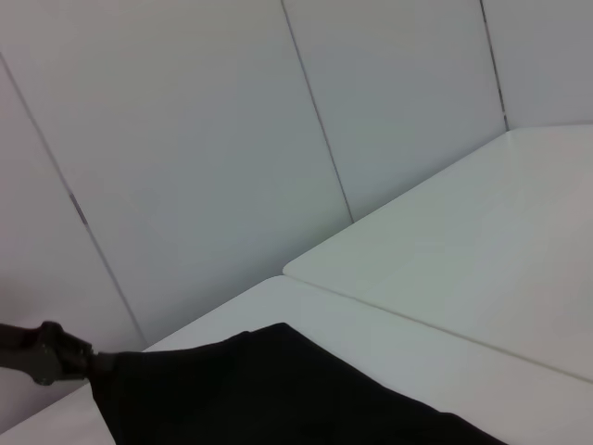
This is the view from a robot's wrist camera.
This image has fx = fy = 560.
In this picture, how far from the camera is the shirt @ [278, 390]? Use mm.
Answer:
551
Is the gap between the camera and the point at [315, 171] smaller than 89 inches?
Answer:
yes
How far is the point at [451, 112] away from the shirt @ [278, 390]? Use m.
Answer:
0.678
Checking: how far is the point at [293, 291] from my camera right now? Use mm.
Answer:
771
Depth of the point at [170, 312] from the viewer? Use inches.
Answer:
33.0
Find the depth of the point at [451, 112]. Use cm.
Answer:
103.7
